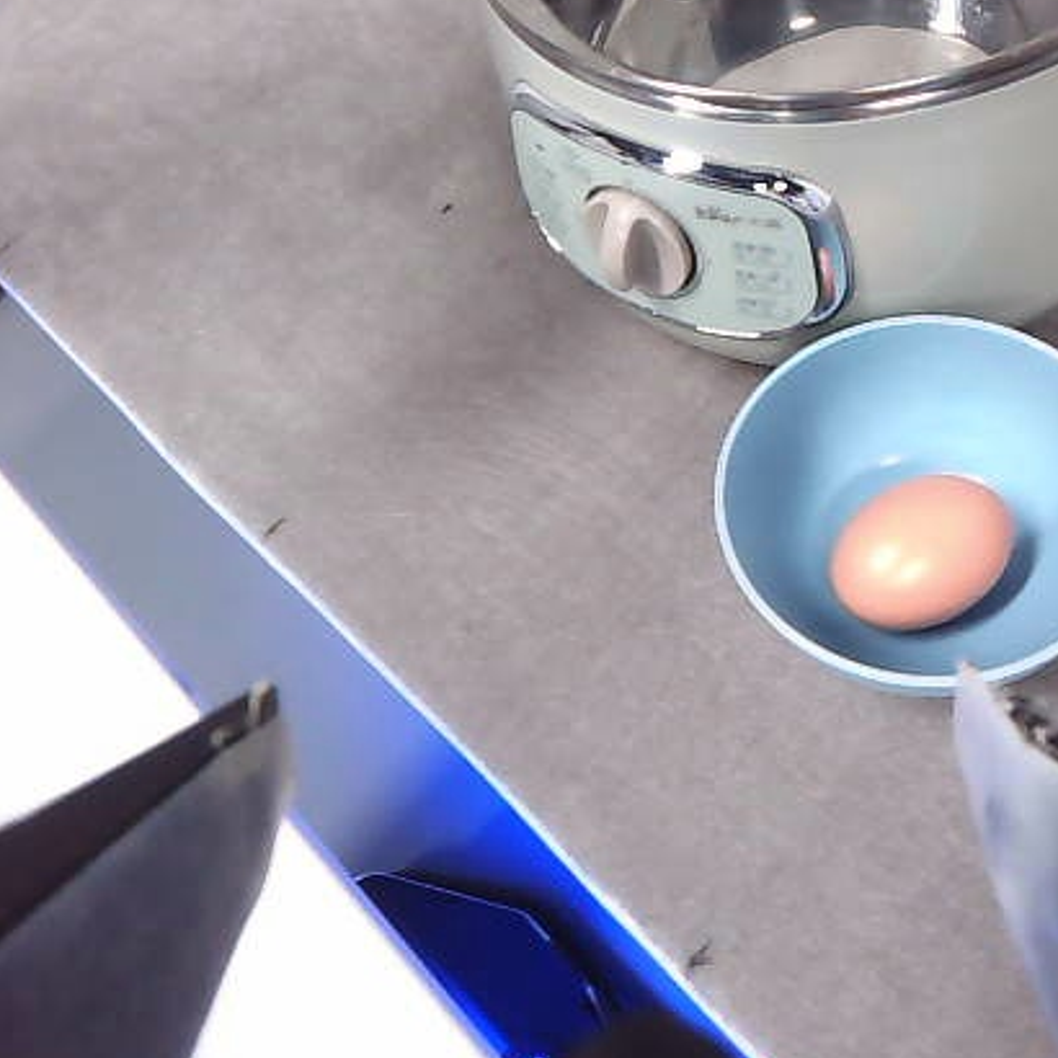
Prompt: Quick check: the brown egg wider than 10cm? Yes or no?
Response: No

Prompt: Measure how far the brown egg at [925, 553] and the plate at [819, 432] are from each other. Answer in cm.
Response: roughly 5.7cm

